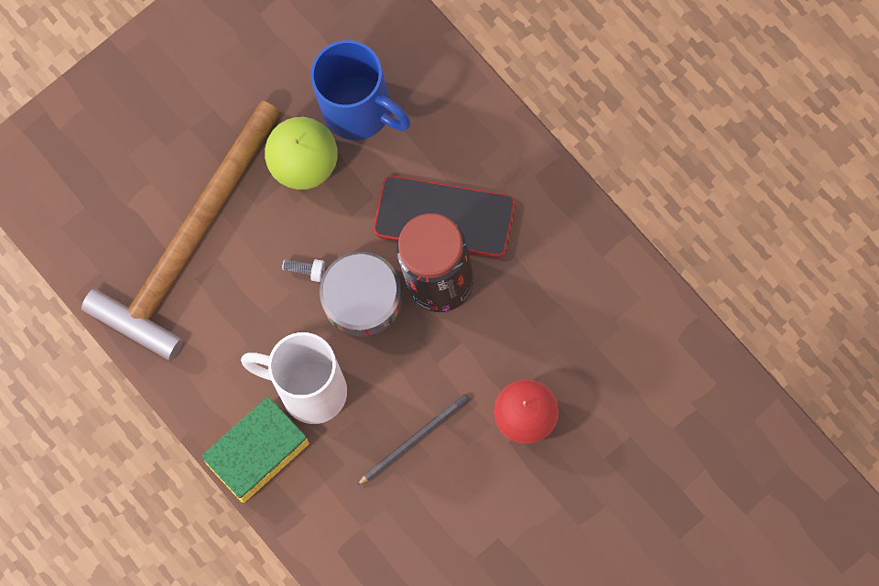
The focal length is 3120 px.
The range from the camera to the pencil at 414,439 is 10.6 feet.
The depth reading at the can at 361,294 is 10.6 feet.
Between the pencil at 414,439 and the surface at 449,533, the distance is 0.3 feet.
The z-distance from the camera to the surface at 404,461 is 10.6 feet.
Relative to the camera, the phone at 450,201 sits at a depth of 10.8 feet.
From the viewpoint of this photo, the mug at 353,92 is 10.9 feet away.
